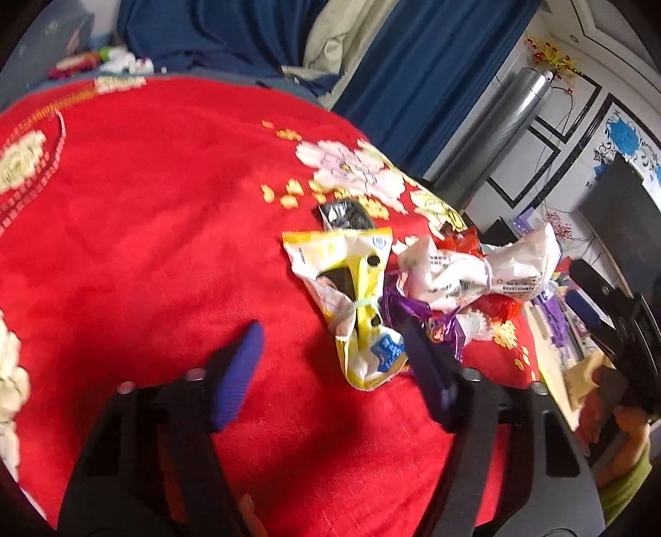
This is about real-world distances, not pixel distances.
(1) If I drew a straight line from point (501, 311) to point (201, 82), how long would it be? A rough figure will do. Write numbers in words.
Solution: Fifty-six centimetres.
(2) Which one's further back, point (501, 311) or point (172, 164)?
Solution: Point (501, 311).
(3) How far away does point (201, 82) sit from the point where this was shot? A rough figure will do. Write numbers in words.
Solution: Thirty-two centimetres.
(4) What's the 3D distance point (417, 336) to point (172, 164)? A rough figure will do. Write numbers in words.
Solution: Twenty-two centimetres.
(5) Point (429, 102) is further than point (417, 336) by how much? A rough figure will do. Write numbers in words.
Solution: One hundred fifty-three centimetres.
